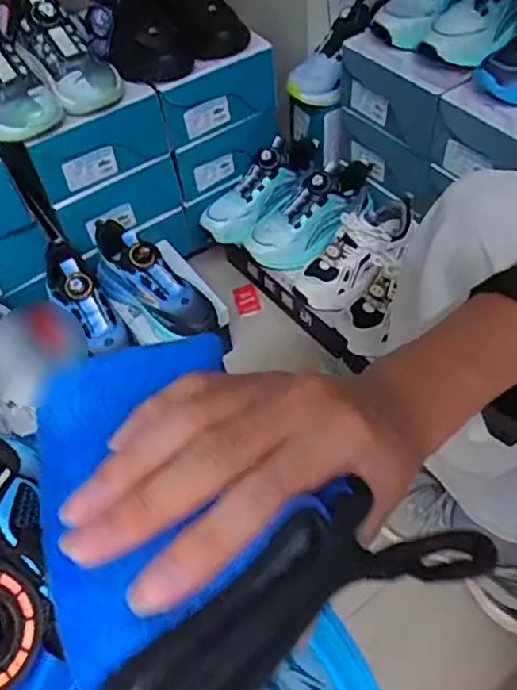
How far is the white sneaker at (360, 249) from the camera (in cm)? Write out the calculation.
Edge pixels: (404, 200), (317, 311)
Actual size across the view ≈ 22.5 cm
Size in the image = √((404 − 317)² + (311 − 200)²) = 141 px
Focal length ≈ 620 px
Depth = focal length × actual size ÷ size in the image = 620 × 22.5 ÷ 141 = 98.9 cm
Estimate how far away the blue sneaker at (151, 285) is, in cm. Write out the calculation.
Edge pixels: (94, 229), (219, 330)
Actual size across the view ≈ 25.2 cm
Size in the image = √((219 − 94)² + (330 − 229)²) = 161 px
Depth = focal length × actual size ÷ size in the image = 620 × 25.2 ÷ 161 = 97.0 cm
